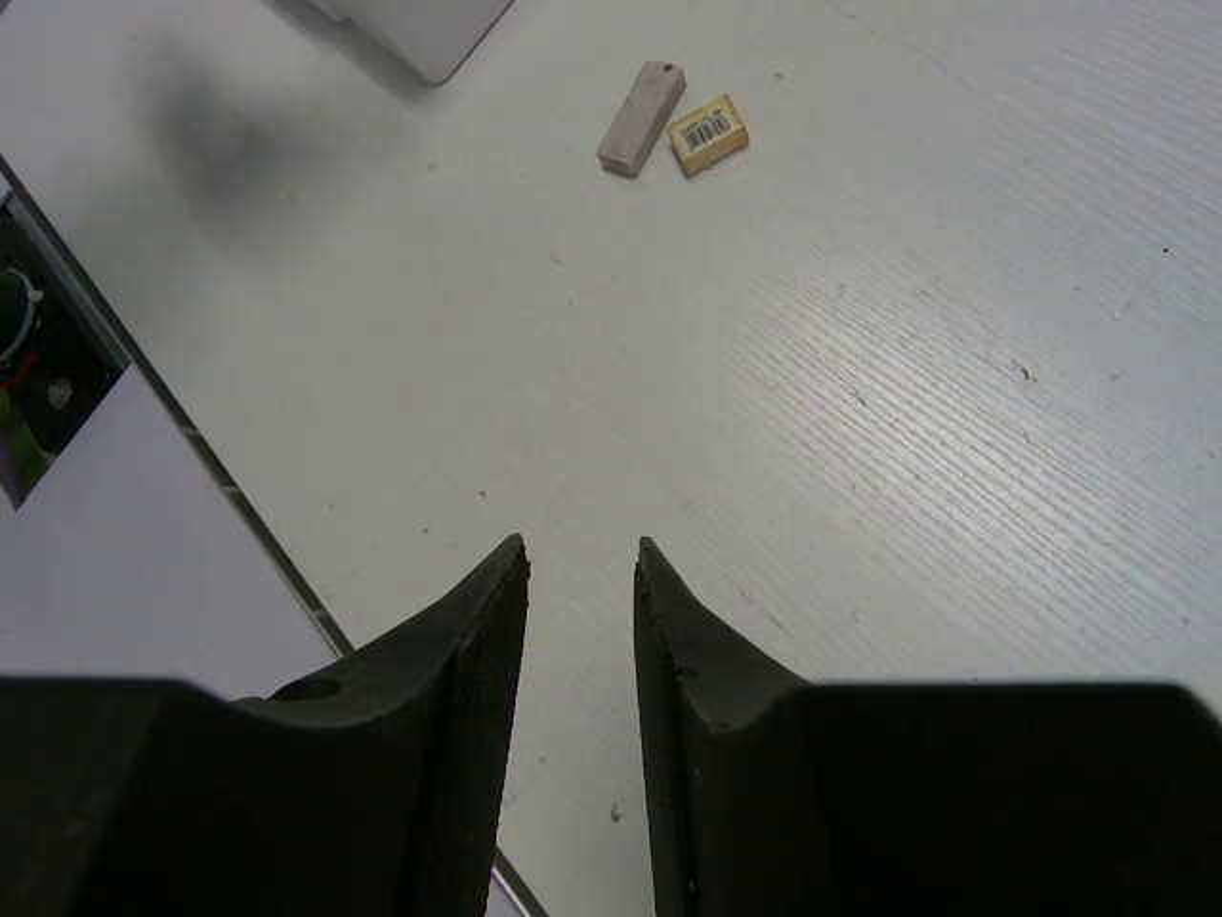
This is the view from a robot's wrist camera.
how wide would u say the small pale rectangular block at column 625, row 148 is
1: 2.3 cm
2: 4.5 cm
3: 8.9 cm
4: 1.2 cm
1
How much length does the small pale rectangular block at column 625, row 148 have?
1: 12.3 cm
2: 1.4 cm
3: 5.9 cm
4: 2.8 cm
3
